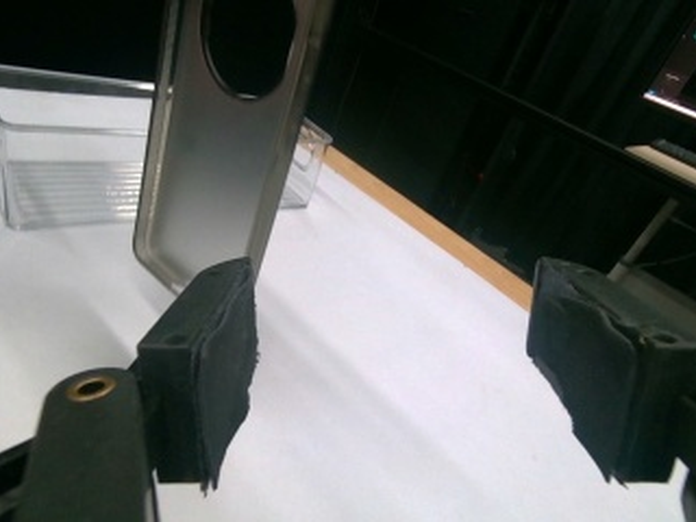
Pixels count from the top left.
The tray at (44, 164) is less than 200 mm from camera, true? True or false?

false

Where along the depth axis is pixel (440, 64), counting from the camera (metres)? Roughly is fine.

1.25 m

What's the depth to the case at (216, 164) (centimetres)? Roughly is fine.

23 cm

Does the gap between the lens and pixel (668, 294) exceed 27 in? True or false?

true

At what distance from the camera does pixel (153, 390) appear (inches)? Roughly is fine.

3 in

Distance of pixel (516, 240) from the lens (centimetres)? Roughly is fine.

211 cm

